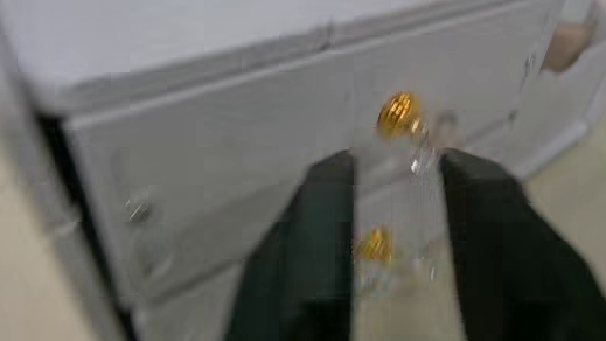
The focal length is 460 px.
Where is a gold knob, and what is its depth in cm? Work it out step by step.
Pixel: (398, 119)
Edge pixels: (402, 92), (402, 136)
Size in pixels = 136 - 92 = 44 px
Physical size ≈ 1.2 cm
Depth = focal length × physical size / size in pixels = 460 × 1.2 / 44 = 12.5 cm
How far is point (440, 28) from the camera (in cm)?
11.4
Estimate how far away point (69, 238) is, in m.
0.082
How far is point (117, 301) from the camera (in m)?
0.096
